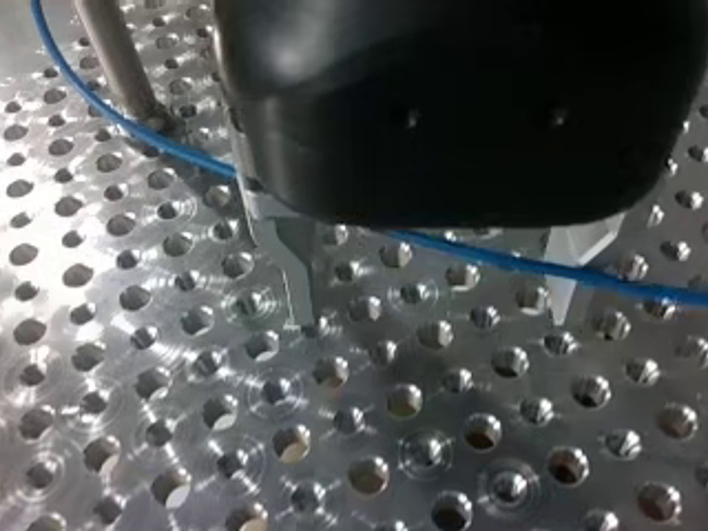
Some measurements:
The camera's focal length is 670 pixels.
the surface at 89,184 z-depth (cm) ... 21.9
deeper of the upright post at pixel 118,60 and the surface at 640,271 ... upright post at pixel 118,60
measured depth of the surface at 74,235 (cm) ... 20.7
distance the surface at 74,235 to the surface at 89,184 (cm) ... 2.0
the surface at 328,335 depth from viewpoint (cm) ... 17.7
